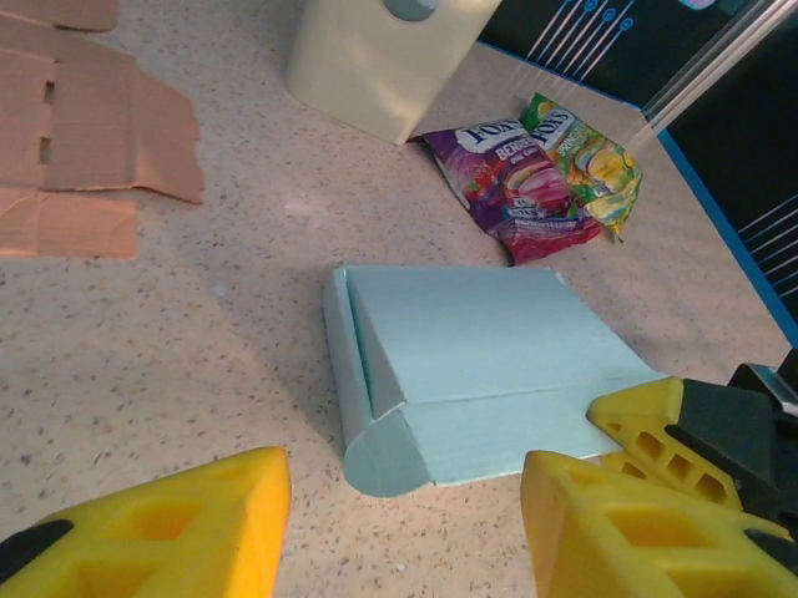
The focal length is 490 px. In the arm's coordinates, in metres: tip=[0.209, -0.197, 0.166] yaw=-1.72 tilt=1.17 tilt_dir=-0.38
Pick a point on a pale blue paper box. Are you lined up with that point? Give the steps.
Pale blue paper box: at (480, 361)
Going straight down, the gripper lands at: (232, 571)
Gap right in the image ≈ 0.078 m
Gap up in the image ≈ 0.084 m
Image right, in the arm's axes = (cos(yaw), sin(yaw)) = (cos(-1.72), sin(-1.72)) = (-0.149, -0.989)
Image up, in the arm's axes = (-sin(yaw), cos(yaw)) = (0.989, -0.149)
Move = gap right × image right + gap up × image up = 0.078 × (-0.149, -0.989) + 0.084 × (0.989, -0.149) = (0.071, -0.090) m
Target = tip + move = (0.209, -0.197) + (0.071, -0.090) = (0.280, -0.287) m
Length of the move = √(0.071² + (-0.090)²) = 0.115 m
Lined up (within 0.02 m)? 0.115 ≥ 0.02, so no
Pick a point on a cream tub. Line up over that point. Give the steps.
Cream tub: at (374, 56)
Going straight down, the gripper lands at: (232, 571)
Gap right in the image ≈ 0.018 m
Gap up in the image ≈ 0.330 m
Image right, in the arm's axes = (cos(yaw), sin(yaw)) = (cos(-1.72), sin(-1.72)) = (-0.149, -0.989)
Image up, in the arm's axes = (-sin(yaw), cos(yaw)) = (0.989, -0.149)
Move = gap right × image right + gap up × image up = 0.018 × (-0.149, -0.989) + 0.330 × (0.989, -0.149) = (0.324, -0.067) m
Target = tip + move = (0.209, -0.197) + (0.324, -0.067) = (0.533, -0.264) m
Length of the move = √(0.324² + (-0.067)²) = 0.331 m
Already lined up (within 0.02 m)? 0.331 ≥ 0.02, so no
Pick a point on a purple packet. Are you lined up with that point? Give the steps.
Purple packet: at (505, 187)
Going straight down, the gripper lands at: (232, 571)
Gap right in the image ≈ 0.163 m
Gap up in the image ≈ 0.304 m
Image right, in the arm's axes = (cos(yaw), sin(yaw)) = (cos(-1.72), sin(-1.72)) = (-0.149, -0.989)
Image up, in the arm's axes = (-sin(yaw), cos(yaw)) = (0.989, -0.149)
Move = gap right × image right + gap up × image up = 0.163 × (-0.149, -0.989) + 0.304 × (0.989, -0.149) = (0.276, -0.207) m
Target = tip + move = (0.209, -0.197) + (0.276, -0.207) = (0.485, -0.404) m
Length of the move = √(0.276² + (-0.207)²) = 0.345 m
Lined up (within 0.02 m)? 0.345 ≥ 0.02, so no
